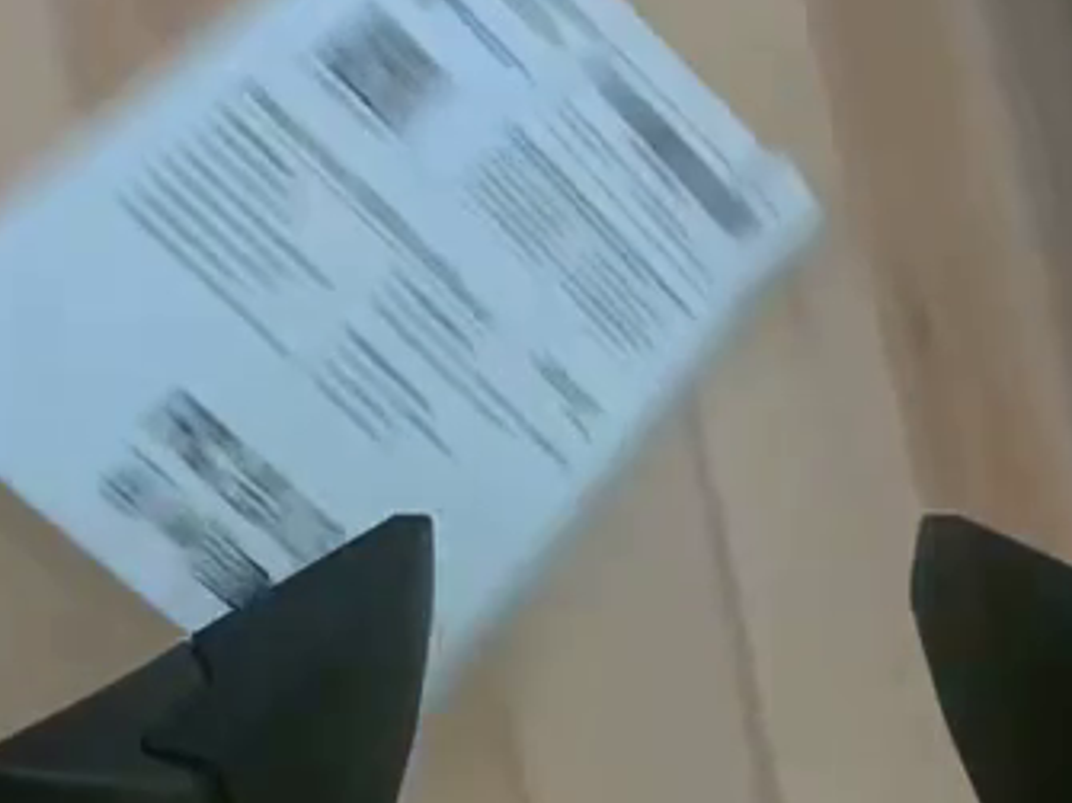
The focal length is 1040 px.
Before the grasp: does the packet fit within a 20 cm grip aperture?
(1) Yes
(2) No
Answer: (1)
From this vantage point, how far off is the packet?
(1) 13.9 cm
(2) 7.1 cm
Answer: (1)
